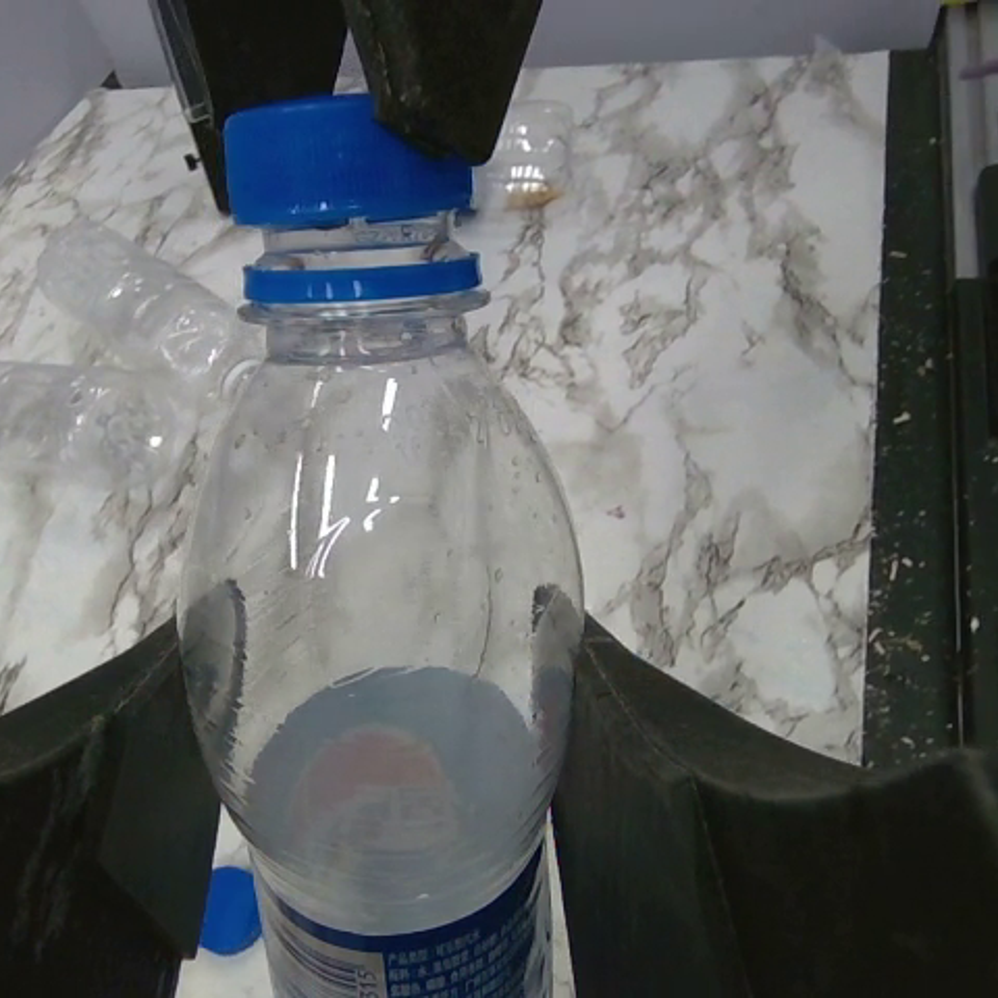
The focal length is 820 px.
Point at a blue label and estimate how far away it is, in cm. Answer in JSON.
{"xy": [487, 955], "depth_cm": 11.3}
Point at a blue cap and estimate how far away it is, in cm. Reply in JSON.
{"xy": [310, 161], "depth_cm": 8.5}
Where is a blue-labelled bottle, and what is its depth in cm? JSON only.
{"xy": [381, 597], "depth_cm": 9.7}
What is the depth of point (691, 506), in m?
0.378
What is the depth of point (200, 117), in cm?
55.6
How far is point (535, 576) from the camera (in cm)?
10.6
